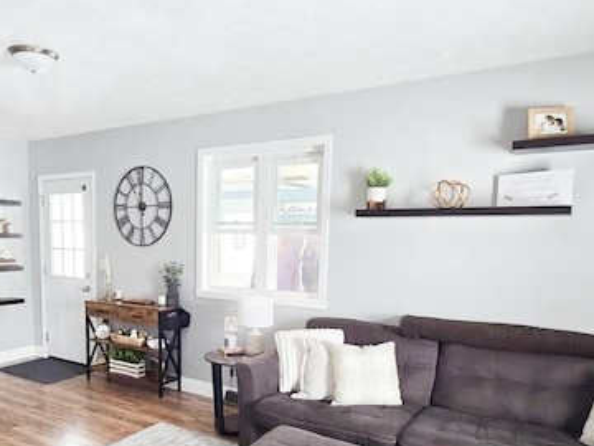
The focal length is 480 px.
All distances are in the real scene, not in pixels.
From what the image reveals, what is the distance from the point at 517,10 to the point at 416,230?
135 cm

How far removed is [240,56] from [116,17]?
2.58 feet

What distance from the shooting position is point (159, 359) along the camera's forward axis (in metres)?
3.97

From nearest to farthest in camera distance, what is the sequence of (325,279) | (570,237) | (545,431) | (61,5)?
(61,5), (545,431), (570,237), (325,279)

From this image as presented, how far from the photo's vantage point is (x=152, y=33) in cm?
252

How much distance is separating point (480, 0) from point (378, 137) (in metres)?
1.23

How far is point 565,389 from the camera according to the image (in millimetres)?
2704

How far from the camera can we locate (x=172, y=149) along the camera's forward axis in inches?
169

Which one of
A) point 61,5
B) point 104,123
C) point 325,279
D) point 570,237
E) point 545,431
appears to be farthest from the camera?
point 104,123

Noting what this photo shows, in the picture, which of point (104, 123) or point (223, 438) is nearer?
point (223, 438)

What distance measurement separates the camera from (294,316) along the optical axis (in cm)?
375

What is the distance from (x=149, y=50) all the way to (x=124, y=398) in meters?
2.80

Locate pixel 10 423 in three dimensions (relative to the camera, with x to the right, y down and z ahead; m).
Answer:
(-2.15, 1.50, 3.14)

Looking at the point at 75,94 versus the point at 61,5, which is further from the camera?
the point at 75,94

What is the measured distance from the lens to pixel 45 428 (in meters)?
3.10

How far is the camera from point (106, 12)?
2258 millimetres

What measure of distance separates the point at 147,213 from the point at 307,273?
1.69 meters

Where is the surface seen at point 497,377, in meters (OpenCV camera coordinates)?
(1.13, 0.91, 2.86)

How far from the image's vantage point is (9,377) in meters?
4.22

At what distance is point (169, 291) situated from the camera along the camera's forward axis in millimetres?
4177

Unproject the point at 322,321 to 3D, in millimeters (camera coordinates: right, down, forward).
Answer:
(166, 711, 3389)

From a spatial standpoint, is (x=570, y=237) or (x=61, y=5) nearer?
(x=61, y=5)

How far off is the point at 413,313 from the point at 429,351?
37 centimetres
